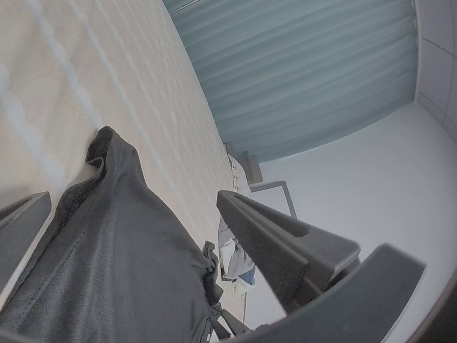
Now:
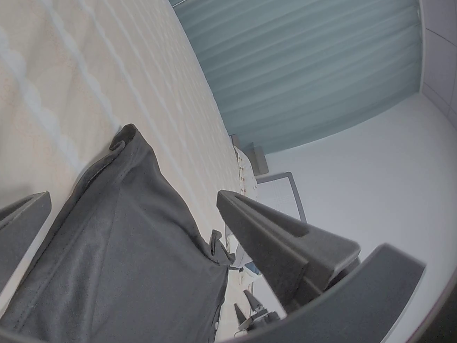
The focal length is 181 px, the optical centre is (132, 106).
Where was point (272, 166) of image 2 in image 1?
[266, 175]
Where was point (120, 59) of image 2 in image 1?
[113, 69]
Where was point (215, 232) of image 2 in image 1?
[208, 243]
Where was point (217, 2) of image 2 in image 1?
[215, 10]
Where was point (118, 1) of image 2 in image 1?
[113, 8]
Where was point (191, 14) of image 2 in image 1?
[188, 22]
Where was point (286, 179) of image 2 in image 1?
[280, 188]
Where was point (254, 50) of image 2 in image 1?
[250, 59]
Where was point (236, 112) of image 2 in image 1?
[231, 121]
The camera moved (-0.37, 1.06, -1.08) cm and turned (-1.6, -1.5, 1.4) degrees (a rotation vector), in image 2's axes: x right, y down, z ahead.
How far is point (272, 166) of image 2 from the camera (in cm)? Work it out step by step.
Match in image 1: (266, 175)
Lens distortion: too large to triangulate
Depth ≈ 144.5 cm
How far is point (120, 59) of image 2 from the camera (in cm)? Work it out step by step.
Match in image 1: (113, 69)
Lens distortion: small
With the camera's turn undone = (113, 69) rotated by (1.6, 1.5, -1.4) degrees = (117, 64)
Parallax in y = 64 - 59 = 5 px, too small to triangulate
Depth ≈ 26.8 cm
